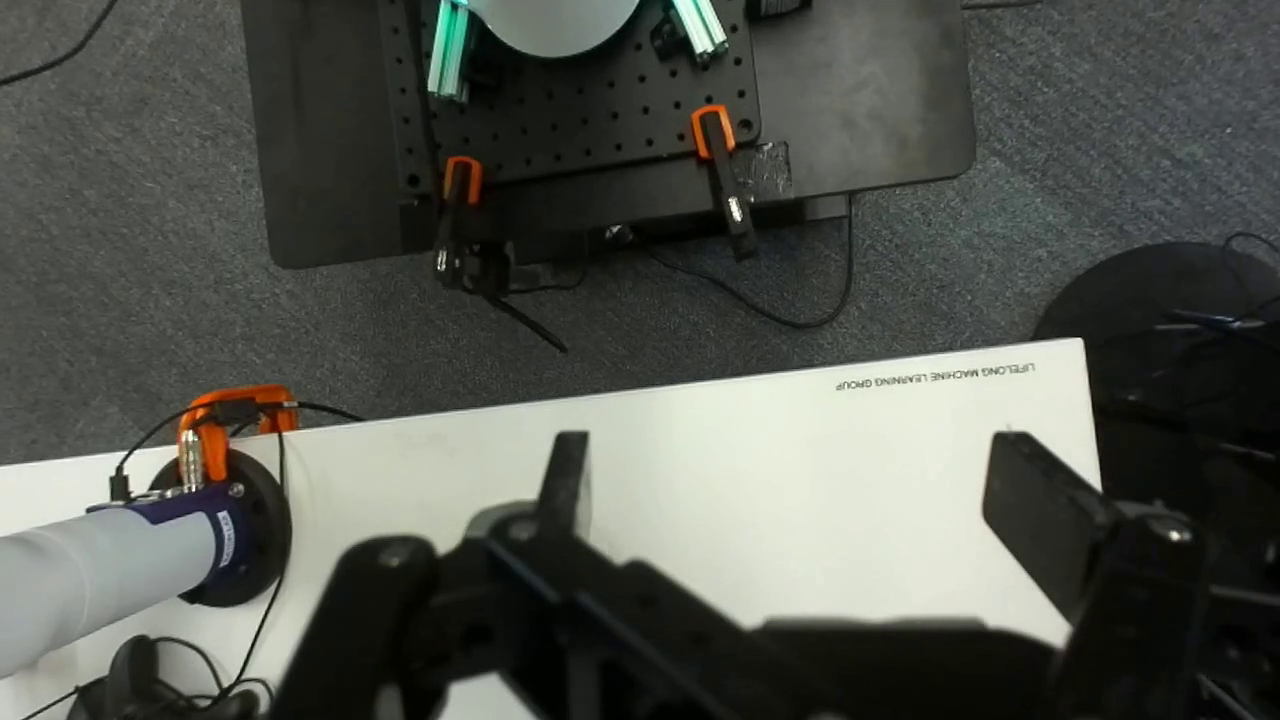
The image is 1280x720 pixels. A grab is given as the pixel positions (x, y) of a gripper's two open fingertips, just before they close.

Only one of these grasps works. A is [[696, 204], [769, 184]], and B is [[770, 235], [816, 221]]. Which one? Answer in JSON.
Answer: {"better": "A", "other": "misses"}

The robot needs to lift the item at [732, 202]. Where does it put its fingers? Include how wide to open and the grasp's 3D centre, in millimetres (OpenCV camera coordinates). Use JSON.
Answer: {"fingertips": [[702, 177], [746, 165]], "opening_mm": 35, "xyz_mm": [64, -148, 568]}

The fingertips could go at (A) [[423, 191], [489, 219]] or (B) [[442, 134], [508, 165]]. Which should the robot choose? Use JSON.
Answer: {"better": "A", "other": "slips"}

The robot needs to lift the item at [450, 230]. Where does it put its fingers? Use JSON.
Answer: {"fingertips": [[430, 213], [476, 224]]}

